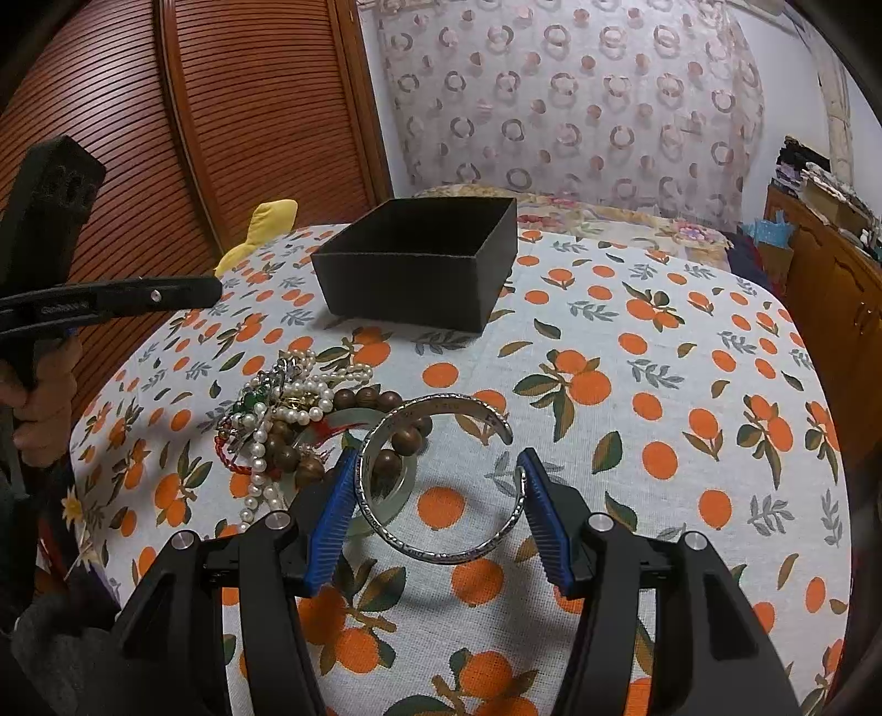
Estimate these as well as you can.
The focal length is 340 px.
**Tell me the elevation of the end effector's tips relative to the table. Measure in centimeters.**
The tips are 2.6 cm up.

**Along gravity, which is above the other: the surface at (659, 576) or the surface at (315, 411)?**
The surface at (659, 576) is higher.

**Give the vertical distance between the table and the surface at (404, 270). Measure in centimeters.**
It's 4.6 cm up.

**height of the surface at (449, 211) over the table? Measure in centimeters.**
It's 4.3 cm up.

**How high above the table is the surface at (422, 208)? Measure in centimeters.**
Its height is 4.7 cm.

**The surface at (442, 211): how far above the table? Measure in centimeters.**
It's 4.3 cm up.

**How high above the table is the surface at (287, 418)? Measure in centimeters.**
Its height is 1.7 cm.

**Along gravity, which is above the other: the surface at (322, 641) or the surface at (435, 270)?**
The surface at (435, 270) is higher.

